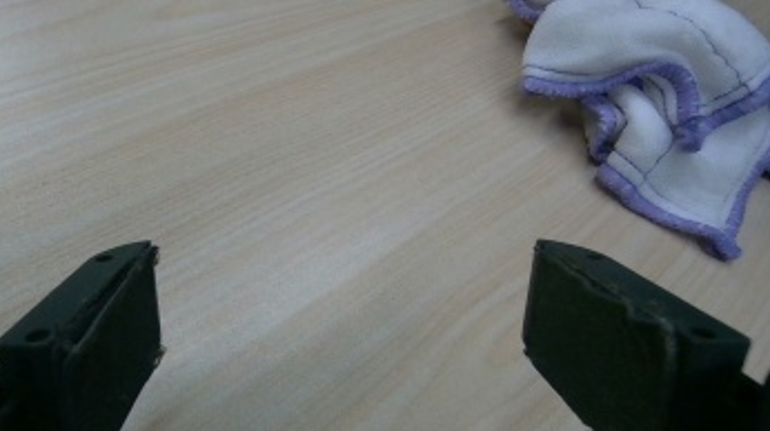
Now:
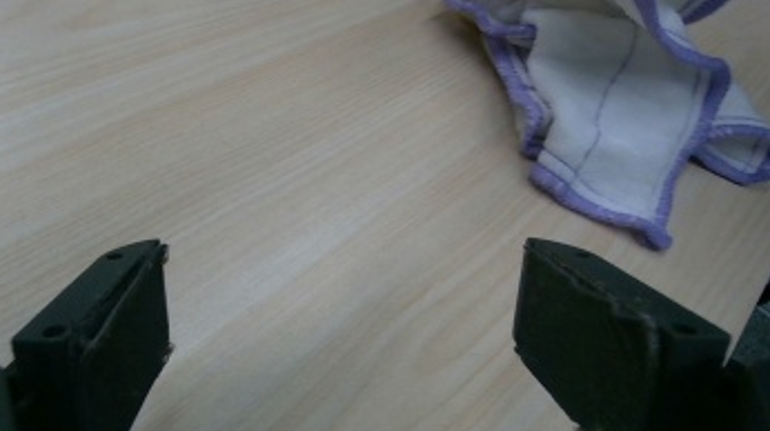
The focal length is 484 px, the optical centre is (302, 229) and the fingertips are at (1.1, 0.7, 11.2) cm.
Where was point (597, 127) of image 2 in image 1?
[672, 132]
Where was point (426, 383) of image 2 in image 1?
[476, 387]
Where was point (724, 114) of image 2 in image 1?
out of view
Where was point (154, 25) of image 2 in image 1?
[230, 20]
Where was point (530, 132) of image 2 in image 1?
[602, 136]
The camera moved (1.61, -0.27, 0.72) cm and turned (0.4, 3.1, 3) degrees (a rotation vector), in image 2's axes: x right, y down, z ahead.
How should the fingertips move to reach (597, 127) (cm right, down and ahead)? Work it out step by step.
Same point in image 1: (672, 132)
Lens distortion: small
Without the rotation = (672, 132) rotated by (-0.4, -3.1, -3) degrees = (626, 121)
Parallax in x = 626 - 597 = 29 px
Pixels from centre = 626 - 302 = 324 px
Depth = (focal length × move right - pixels from centre × move ahead) / parallax = (484 × 1.61 - 324 × 0.72) / 29 = (779.24 - 233.28) / 29 = 545.96 / 29 = 18.8 cm
Right of the camera = (x - centre x) × depth / focal length = (597 - 302) × 18.8 / 484 = 11.5 cm
Down from the camera = (y - centre y) × depth / focal length = (127 - 229) × 18.8 / 484 = -4.0 cm
From the fingertips = (right, down, depth) - fingertips = (11.5, -4.0, 18.8) - (1.1, 0.7, 11.2) = (10.4, -4.7, 7.6) cm
Would the fingertips close on that exact spot? no
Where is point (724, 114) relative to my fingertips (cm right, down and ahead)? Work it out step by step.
Same point in image 1: out of view, so can't triangulate
Depth by eye ≈ 20.5 cm
Right of the camera ≈ 18.1 cm
Down from the camera ≈ -5.0 cm
From the fingertips = (right, down, depth) - fingertips = (18.1, -5.0, 20.5) - (1.1, 0.7, 11.2) = (17.0, -5.7, 9.3) cm
Would the fingertips close on that exact spot? no
